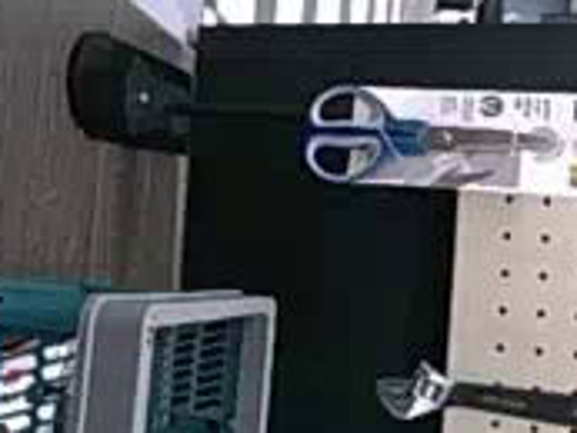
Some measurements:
(1) Which of point (61, 58) and point (381, 284) is at the greater distance from the camera?
Solution: Point (381, 284) is further.
(2) Need to know the nearer one: point (115, 284) or point (381, 148).
Solution: Point (381, 148) is the nearer one.
(3) In this picture, how far from the camera is point (81, 124) in centimeters?
Solution: Around 53.6 centimetres.
